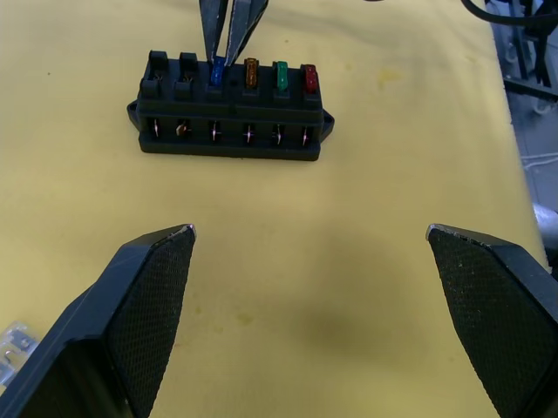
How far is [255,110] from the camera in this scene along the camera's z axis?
0.166 m

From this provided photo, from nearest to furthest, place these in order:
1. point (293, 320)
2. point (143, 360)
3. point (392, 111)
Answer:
point (143, 360) → point (293, 320) → point (392, 111)

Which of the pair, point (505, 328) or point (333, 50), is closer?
point (505, 328)

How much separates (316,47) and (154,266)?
0.217 metres

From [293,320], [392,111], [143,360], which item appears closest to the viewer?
[143,360]

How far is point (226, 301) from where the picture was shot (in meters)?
0.139

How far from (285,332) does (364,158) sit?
0.354 ft

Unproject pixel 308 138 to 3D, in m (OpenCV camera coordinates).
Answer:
(0.016, -0.037, 0.180)

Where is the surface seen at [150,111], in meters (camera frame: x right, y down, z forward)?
(-0.062, -0.047, 0.166)

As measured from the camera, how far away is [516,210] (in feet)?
0.621

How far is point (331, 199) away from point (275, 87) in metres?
0.063

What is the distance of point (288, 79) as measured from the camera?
0.175m

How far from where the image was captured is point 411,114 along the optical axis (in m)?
0.219

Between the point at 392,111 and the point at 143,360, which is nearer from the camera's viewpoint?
the point at 143,360

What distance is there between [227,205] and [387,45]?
7.24 inches

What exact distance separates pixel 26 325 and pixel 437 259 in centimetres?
14.6

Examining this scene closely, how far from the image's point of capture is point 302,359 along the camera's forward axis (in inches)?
5.07

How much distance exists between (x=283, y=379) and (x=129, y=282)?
0.272ft

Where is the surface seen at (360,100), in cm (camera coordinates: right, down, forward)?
(5.3, -7.0, 22.0)

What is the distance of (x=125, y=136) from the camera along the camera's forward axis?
0.601 feet

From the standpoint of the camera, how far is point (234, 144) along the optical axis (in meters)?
0.177

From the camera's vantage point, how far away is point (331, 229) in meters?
0.165

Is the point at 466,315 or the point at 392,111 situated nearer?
the point at 466,315
